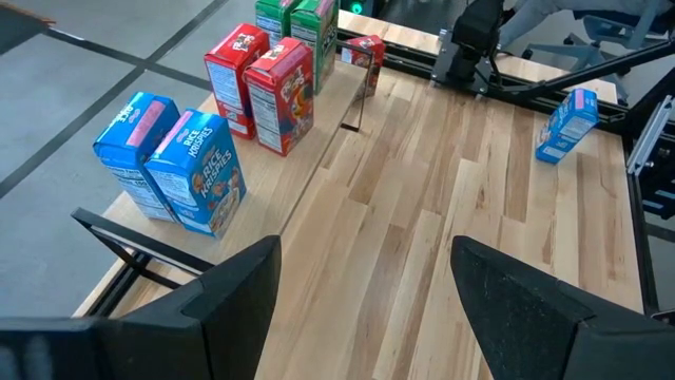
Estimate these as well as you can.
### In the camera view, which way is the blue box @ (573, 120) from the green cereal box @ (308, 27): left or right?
right

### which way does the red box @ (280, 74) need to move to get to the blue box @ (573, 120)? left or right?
right

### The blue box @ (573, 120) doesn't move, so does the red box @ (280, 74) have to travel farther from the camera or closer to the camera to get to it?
farther

